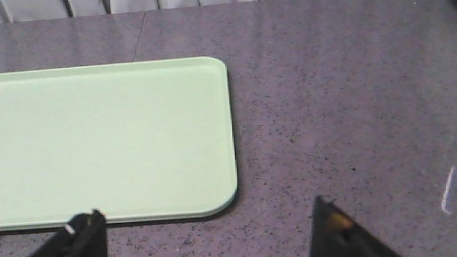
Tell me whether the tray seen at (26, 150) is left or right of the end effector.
left

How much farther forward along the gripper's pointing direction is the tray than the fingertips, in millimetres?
336 mm

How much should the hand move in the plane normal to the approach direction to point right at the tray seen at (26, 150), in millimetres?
left 185 mm and down 127 mm

